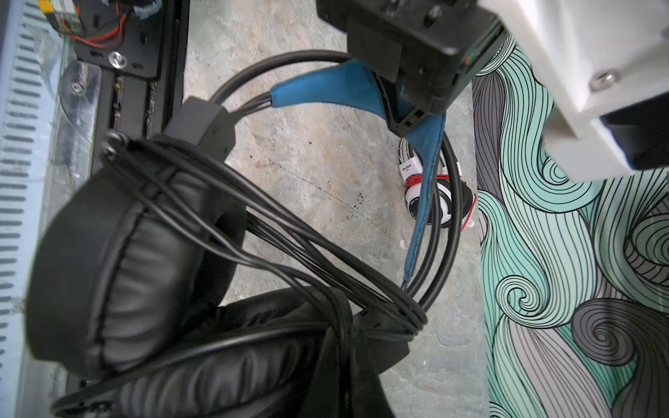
- How far does the camera sit from the spot at (389,103) (centimeters)?
- 16.2 cm.
- Distance between the spot at (389,103) and the spot at (602,401) please
Report lengths in centimeters.
- 73.1 cm.
- What is the depth value of the spot at (405,23) (centimeters)?
- 8.0 cm.
- Does the camera see the spot at (602,401) at a greater distance than the spot at (522,75)? (Y/N)
- N.
- Calculate the distance from the spot at (151,279) to the spot at (472,280). Report lengths in centimeters.
- 70.3 cm.
- I want to know how far the spot at (522,75) is from the spot at (71,45). Report lengths in centimeters.
- 87.3 cm.
- distance camera the spot at (472,280)
Report lengths in centimeters.
- 63.2 cm.
